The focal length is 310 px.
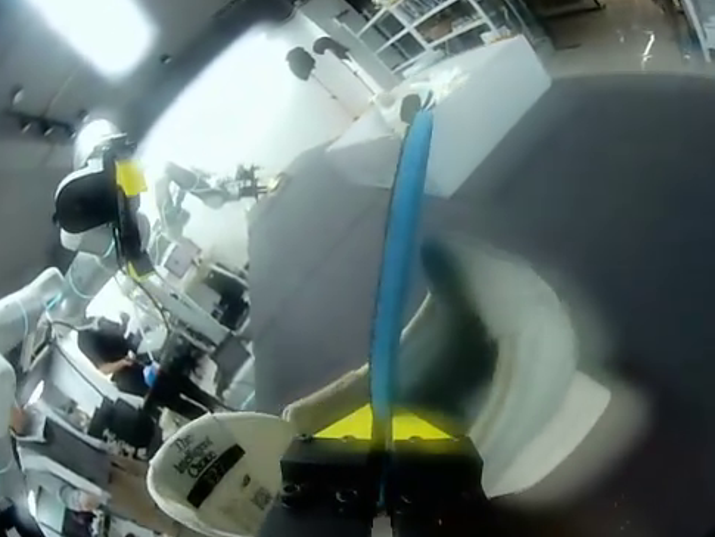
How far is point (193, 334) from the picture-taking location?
2119mm

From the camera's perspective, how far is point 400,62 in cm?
425.9

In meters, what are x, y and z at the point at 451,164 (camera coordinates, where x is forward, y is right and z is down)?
(0.352, 0.112, -0.128)

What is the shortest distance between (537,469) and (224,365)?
6.529ft

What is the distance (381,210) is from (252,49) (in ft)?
15.419

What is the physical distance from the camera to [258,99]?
3.840 metres

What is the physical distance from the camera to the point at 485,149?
359mm

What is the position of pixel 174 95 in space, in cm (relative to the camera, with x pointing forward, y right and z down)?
(336.2, -263.6, -248.6)

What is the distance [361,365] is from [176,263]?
4.480 m

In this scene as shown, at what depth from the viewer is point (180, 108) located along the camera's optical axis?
345.8 centimetres

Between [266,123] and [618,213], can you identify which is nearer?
[618,213]

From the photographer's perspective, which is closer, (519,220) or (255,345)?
(519,220)

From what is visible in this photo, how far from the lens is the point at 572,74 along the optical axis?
0.336 m

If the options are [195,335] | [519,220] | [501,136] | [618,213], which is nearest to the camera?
[618,213]

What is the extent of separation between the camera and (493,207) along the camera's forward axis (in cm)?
29.4

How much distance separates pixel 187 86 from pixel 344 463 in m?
4.918

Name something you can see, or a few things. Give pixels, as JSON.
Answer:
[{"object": "shoe", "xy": [544, 335]}, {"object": "insole", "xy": [400, 230]}]

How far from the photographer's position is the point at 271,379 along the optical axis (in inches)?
16.33
